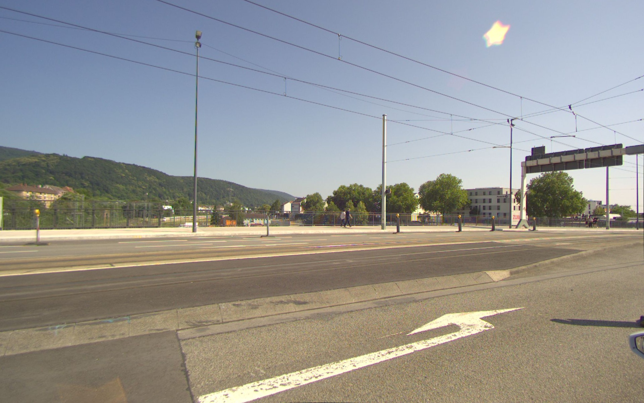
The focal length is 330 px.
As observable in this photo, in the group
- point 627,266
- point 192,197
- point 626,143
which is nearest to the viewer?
point 627,266

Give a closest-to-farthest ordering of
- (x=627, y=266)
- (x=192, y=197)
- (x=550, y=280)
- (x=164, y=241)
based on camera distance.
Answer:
(x=550, y=280) → (x=627, y=266) → (x=164, y=241) → (x=192, y=197)

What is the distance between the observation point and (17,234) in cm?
1657

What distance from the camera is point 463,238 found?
14.4 metres

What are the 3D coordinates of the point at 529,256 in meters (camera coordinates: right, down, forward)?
(5.76, 1.42, 9.27)

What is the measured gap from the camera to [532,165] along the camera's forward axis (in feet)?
128

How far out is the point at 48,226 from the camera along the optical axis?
21059 millimetres

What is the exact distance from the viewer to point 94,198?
22363mm

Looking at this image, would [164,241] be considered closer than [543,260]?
No

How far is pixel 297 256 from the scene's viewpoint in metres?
8.63

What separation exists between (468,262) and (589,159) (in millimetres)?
35887

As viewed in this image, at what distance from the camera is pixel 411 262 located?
7.83m

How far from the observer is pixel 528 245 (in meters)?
12.2

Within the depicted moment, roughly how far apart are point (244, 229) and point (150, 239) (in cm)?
718

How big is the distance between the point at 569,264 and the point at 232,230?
18100 millimetres

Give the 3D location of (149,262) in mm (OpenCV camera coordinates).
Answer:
(-3782, 1215, 7148)

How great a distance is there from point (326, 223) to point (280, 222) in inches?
170

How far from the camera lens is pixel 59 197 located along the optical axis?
70.4 ft

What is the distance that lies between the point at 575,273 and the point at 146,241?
1544 cm

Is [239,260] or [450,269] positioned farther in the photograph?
[239,260]

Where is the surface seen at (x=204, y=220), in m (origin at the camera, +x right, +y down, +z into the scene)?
(-9.34, 1.22, 25.65)

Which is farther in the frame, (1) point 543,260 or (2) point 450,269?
(1) point 543,260

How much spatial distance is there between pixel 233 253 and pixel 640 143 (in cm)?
3816
